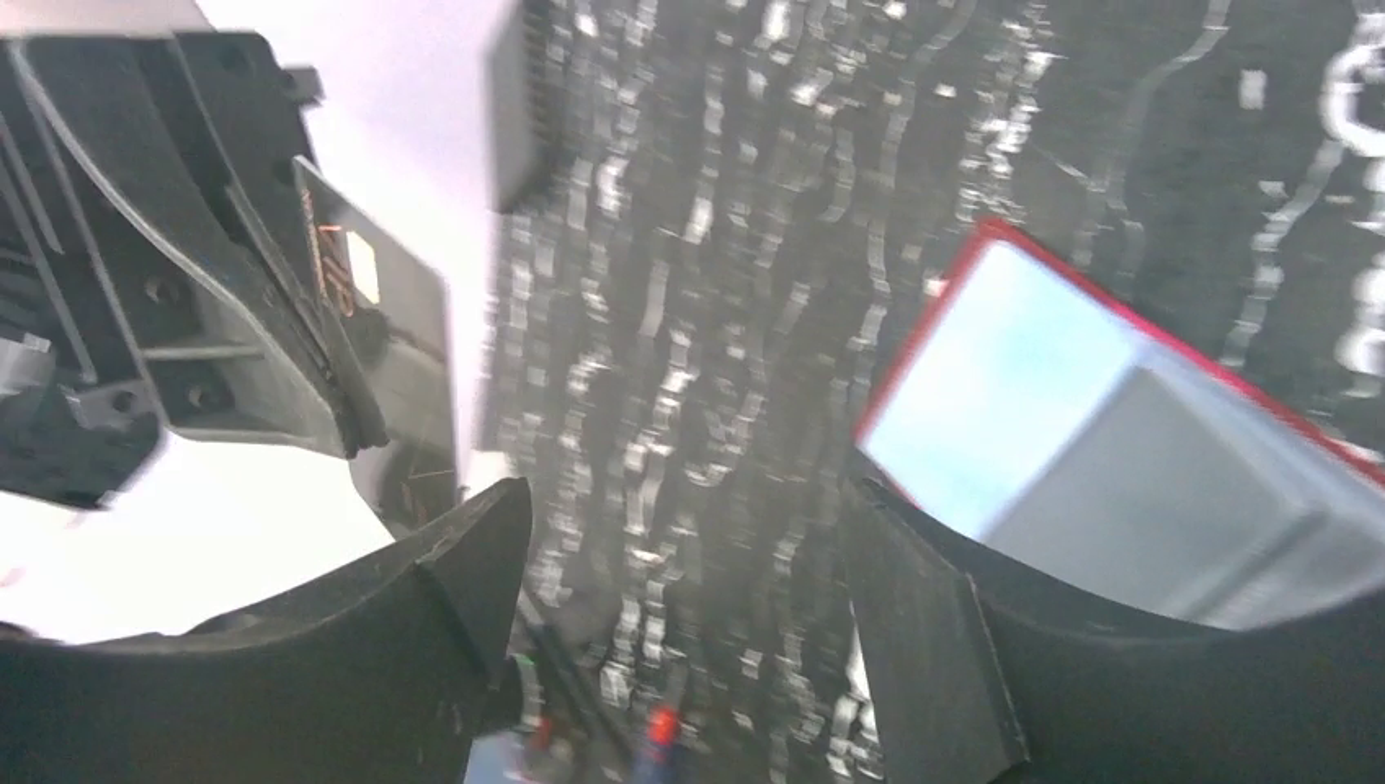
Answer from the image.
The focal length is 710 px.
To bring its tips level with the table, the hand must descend 15 centimetres.
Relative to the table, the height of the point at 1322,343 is 0 centimetres.
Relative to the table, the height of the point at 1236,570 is 2 centimetres.
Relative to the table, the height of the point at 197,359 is 24 centimetres.
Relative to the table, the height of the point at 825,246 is 0 centimetres.
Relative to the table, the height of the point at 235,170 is 23 centimetres.
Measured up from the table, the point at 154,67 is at 24 centimetres.
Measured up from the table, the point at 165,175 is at 24 centimetres.
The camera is 23 centimetres above the table.
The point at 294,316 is 22 centimetres above the table.
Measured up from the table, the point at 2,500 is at 30 centimetres.
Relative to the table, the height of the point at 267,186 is 22 centimetres.
